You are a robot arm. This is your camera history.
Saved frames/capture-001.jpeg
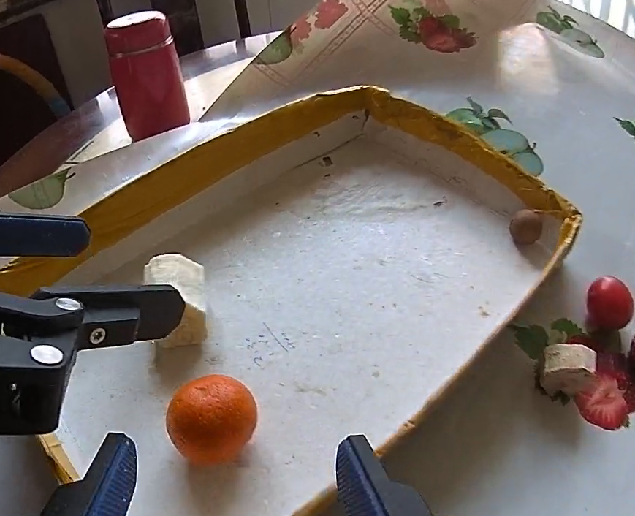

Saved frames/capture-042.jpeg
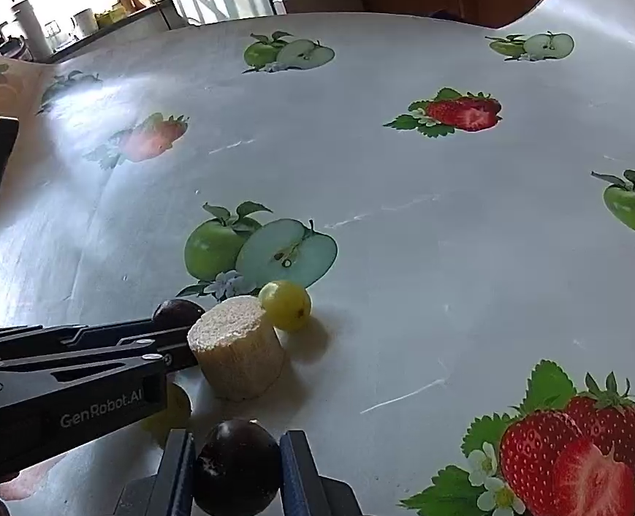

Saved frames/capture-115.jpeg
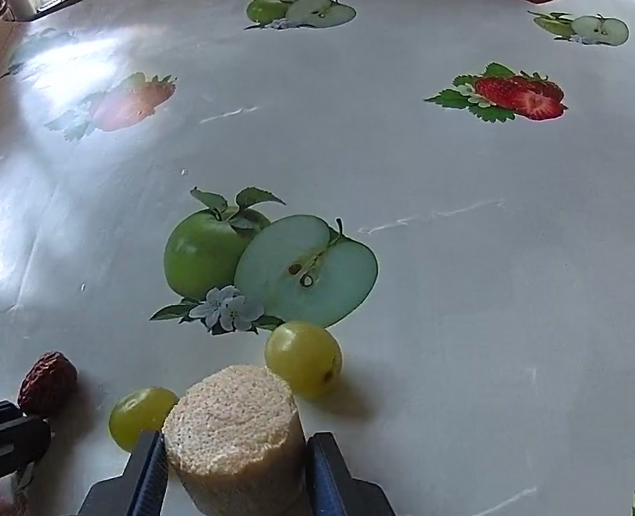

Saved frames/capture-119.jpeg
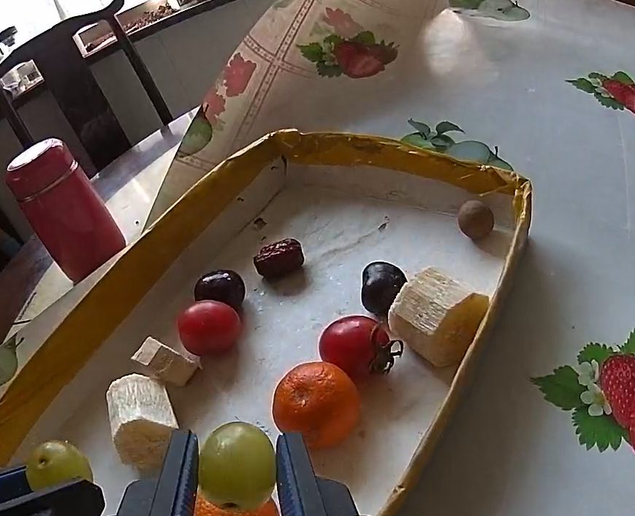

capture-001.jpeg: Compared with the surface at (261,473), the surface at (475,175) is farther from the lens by 12.9 centimeters.
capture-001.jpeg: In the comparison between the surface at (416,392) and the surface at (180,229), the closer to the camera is the surface at (416,392).
